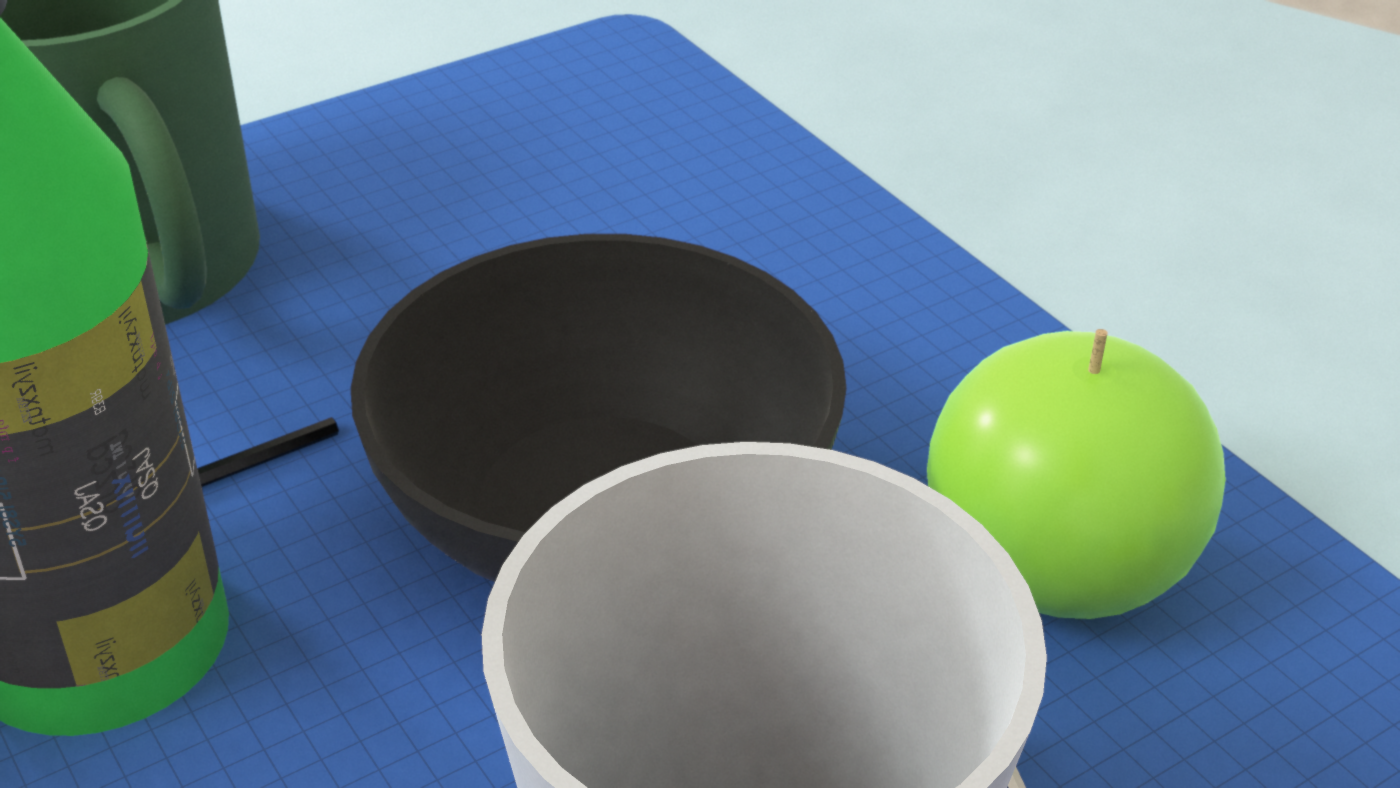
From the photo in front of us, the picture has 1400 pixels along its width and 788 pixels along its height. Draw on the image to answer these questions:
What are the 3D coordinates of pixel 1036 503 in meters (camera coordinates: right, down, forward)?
(0.069, 0.022, 0.371)

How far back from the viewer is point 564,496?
1.406 ft

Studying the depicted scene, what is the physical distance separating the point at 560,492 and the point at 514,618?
0.156 m

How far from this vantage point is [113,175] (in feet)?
1.060

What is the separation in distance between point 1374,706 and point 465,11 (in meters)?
0.383

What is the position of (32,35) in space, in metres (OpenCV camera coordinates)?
(-0.184, -0.099, 0.498)

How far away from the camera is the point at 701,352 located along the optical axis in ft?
1.467

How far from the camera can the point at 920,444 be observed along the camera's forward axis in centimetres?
45.1

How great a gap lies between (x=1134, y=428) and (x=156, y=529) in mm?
199

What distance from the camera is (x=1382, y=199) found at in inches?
21.29

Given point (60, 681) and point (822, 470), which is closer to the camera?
point (822, 470)

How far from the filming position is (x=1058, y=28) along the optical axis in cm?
61.9

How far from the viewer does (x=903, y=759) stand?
12.38 inches

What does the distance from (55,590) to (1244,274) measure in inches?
12.99

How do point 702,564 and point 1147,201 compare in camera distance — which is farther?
point 1147,201

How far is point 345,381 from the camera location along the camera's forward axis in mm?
467

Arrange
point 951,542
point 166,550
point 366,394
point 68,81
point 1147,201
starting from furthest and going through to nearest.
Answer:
1. point 1147,201
2. point 68,81
3. point 366,394
4. point 166,550
5. point 951,542
